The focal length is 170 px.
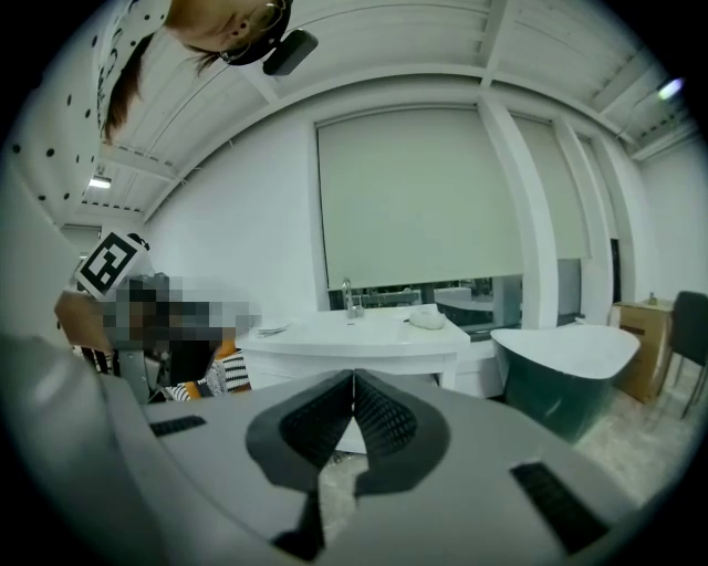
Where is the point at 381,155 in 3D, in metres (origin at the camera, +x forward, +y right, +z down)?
(1.128, 0.209, -1.033)

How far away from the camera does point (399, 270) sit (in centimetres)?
116.3

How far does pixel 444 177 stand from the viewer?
103.7 cm

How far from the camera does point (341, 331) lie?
36.07 inches

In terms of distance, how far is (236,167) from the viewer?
1263 millimetres

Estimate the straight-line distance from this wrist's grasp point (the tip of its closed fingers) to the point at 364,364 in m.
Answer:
0.546

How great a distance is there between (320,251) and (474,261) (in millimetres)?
1134

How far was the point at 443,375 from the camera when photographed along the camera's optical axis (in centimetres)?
52.8

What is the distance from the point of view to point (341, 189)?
122.0cm

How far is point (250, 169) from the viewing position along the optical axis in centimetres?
121.8

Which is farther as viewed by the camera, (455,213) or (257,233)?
(257,233)

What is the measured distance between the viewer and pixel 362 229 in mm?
1204

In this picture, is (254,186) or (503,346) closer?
(503,346)

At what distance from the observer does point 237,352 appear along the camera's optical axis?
1.150 metres

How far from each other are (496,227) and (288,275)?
1.585 m

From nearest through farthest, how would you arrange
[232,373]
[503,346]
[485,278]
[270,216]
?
1. [503,346]
2. [232,373]
3. [485,278]
4. [270,216]

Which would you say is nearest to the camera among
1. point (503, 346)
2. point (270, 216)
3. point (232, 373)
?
point (503, 346)

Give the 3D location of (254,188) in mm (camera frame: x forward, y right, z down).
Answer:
(1209, -874, -839)

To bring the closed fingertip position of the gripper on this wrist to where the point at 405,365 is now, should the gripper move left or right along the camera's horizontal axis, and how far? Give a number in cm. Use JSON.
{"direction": "right", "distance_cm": 19.0}

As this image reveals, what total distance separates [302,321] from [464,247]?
124.1 centimetres

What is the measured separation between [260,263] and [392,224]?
106.2 centimetres

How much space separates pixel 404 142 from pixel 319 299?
1424 millimetres

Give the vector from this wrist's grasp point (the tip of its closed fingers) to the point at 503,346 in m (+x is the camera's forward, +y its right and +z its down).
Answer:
(0.458, 0.665, 0.223)

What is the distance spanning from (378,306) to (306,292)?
0.903 m

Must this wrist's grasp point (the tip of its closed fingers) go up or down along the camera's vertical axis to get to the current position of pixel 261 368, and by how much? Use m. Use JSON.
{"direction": "down", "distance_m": 0.362}

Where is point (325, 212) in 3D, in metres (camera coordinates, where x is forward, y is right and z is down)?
(1.261, -0.234, -0.573)

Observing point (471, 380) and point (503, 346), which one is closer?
point (503, 346)
